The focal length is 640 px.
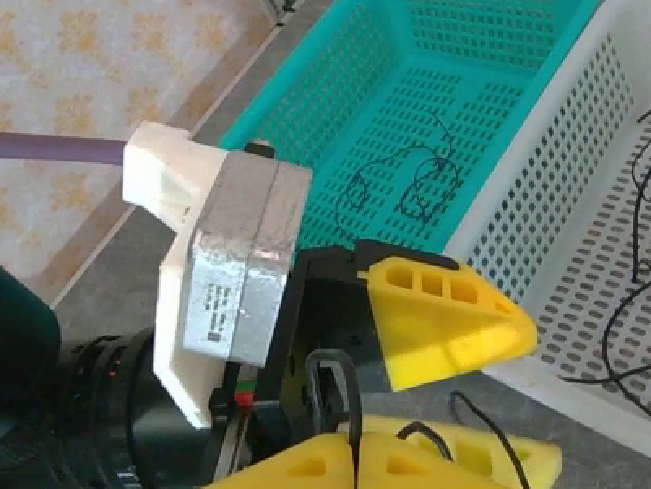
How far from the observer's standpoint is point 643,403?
0.424 m

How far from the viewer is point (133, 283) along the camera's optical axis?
0.700 meters

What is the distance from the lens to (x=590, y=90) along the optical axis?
49.7 cm

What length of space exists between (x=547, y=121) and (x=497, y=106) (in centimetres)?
16.1

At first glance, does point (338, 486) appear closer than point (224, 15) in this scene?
Yes

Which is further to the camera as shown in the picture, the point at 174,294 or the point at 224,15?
the point at 224,15

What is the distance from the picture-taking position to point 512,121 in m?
0.472

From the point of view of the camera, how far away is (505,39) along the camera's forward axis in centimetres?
61.3

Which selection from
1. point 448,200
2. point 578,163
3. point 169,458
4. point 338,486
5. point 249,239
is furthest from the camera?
point 448,200

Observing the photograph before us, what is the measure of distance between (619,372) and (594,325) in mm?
41

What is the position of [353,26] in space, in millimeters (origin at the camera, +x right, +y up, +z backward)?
(29, 229, -659)

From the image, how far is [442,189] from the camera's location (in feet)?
1.948

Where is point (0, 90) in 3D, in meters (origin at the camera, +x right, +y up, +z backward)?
(-0.347, 0.166, -0.690)

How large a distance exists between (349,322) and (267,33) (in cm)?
79.3

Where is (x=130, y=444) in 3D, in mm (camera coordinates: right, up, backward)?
(-62, -64, -208)

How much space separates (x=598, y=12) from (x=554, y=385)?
12.43 inches

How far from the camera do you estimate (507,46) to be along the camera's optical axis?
616 millimetres

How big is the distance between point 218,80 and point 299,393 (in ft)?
2.539

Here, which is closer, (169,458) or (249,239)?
(249,239)

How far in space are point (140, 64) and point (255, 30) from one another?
19.6cm

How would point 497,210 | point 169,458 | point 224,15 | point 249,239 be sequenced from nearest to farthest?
point 249,239 → point 169,458 → point 497,210 → point 224,15

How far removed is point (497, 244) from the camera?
45.8cm

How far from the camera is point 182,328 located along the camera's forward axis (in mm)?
165
